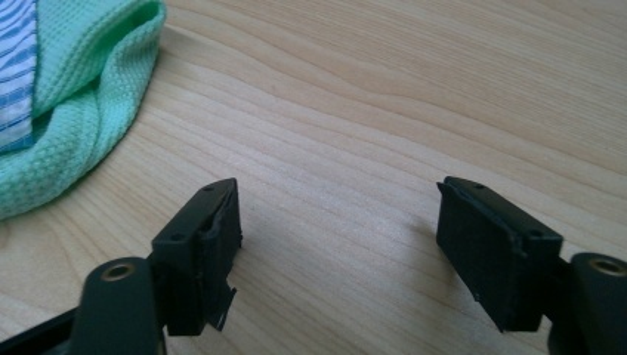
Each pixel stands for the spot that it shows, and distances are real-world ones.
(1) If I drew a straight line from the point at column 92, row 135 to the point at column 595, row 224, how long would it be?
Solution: 18.3 centimeters
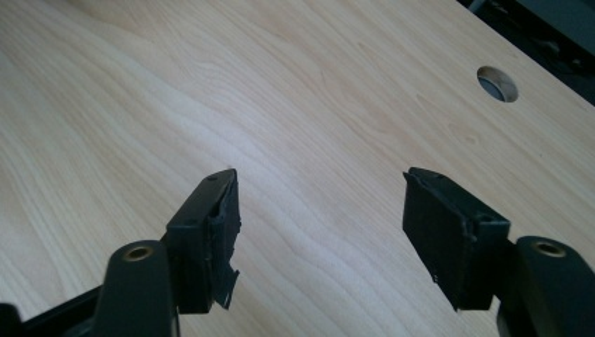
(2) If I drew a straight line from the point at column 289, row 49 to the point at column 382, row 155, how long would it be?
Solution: 12.4 centimeters
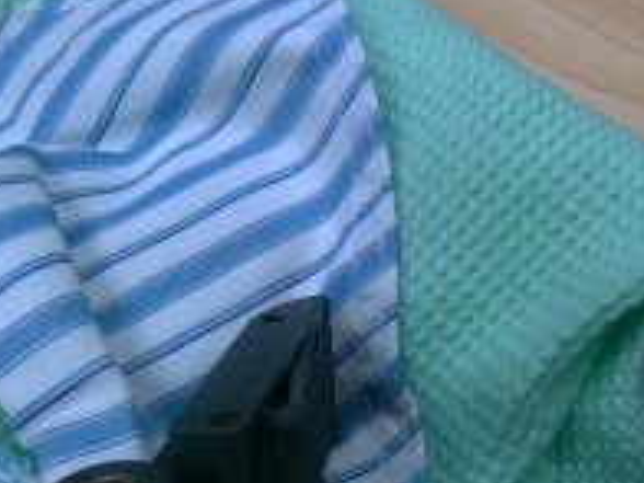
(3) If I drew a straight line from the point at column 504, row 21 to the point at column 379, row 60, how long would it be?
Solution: 5.3 centimeters
